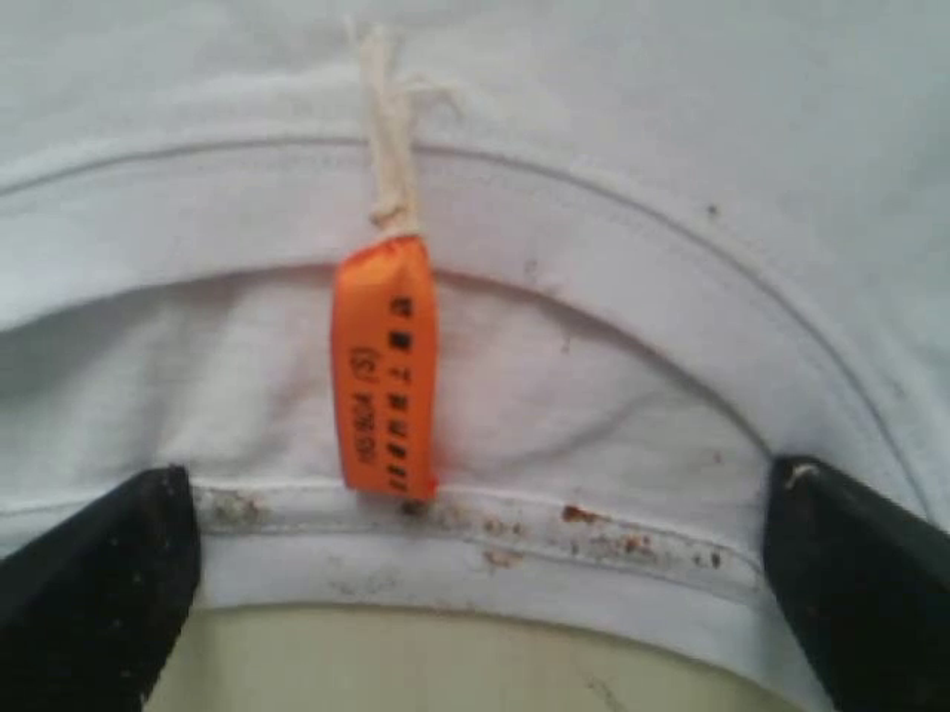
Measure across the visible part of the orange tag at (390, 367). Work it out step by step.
Real span ≈ 1.6 cm
Edges: (333, 367), (435, 367)
Apparent span = 435 - 333 = 102 px
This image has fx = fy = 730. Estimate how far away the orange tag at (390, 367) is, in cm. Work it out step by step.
Distance = focal length × real span / apparent span = 730 × 1.6 / 102 = 11.5 cm
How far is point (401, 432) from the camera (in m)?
0.113
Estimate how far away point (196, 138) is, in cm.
10.8
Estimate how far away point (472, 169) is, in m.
0.111
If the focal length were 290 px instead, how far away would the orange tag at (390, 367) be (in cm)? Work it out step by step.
Distance = focal length × real span / apparent span = 290 × 1.6 / 102 = 4.5 cm
